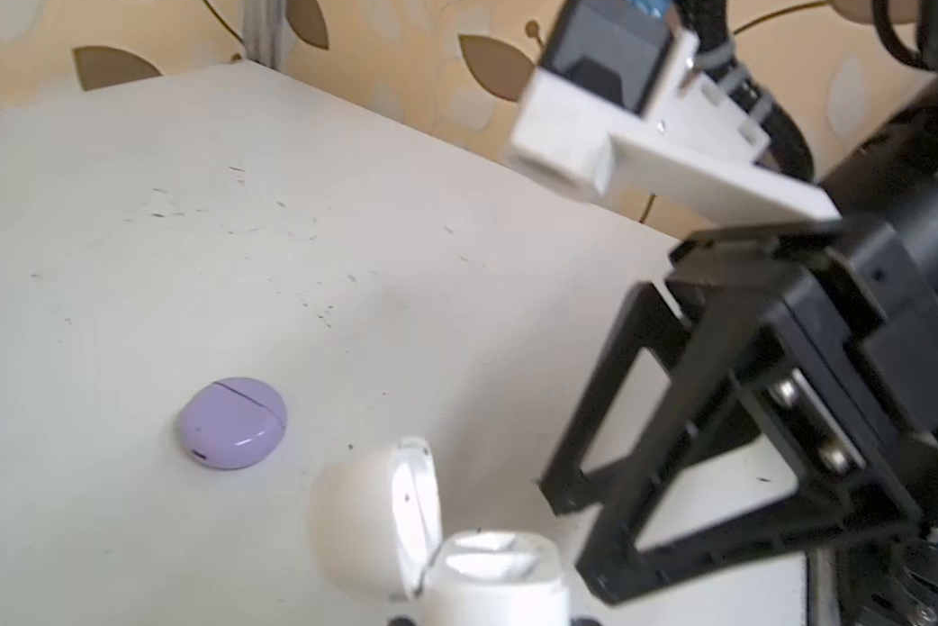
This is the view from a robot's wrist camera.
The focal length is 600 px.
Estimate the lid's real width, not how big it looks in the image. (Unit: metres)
around 0.019 m
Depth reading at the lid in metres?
around 0.083 m
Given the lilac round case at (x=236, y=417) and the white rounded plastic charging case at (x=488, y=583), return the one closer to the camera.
the white rounded plastic charging case
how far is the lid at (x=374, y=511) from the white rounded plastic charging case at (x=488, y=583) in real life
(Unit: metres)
around 0.018 m
